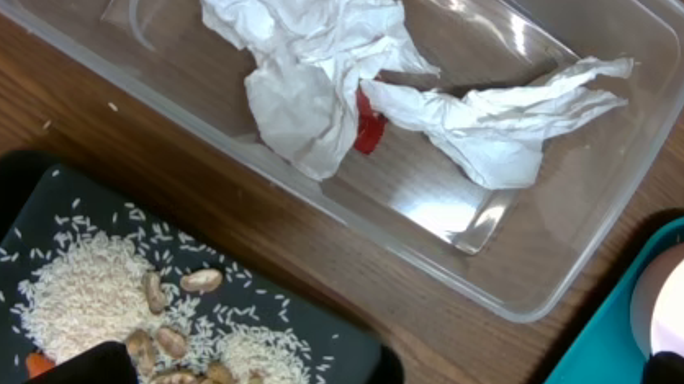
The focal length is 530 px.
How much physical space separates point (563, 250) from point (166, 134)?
0.914 ft

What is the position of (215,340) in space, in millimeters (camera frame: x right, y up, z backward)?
(-82, -97, -356)

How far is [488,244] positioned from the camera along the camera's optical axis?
14.22 inches

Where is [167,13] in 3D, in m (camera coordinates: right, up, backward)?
(-0.109, 0.113, -0.345)

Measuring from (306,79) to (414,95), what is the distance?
6.4cm

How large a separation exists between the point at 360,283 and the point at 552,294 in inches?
5.35

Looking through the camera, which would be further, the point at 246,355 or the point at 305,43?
the point at 246,355

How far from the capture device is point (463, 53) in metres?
0.350

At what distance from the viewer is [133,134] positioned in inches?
13.77

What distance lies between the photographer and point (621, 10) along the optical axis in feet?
0.893

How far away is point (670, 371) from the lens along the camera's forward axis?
0.270ft

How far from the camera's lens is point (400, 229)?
0.358m

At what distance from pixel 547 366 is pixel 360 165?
0.197 metres

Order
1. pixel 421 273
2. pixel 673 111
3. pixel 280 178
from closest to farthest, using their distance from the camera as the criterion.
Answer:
pixel 673 111 < pixel 280 178 < pixel 421 273

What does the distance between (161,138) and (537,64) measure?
25.3 centimetres

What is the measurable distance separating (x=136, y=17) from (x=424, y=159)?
0.670ft

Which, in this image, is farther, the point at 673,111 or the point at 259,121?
the point at 259,121

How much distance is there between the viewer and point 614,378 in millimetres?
371

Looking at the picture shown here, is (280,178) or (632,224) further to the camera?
(632,224)

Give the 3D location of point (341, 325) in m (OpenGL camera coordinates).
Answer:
(0.000, -0.090, -0.358)

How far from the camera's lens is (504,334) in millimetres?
367

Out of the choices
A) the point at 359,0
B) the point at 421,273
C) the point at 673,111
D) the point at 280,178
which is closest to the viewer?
the point at 673,111

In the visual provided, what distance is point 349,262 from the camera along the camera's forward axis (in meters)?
0.360
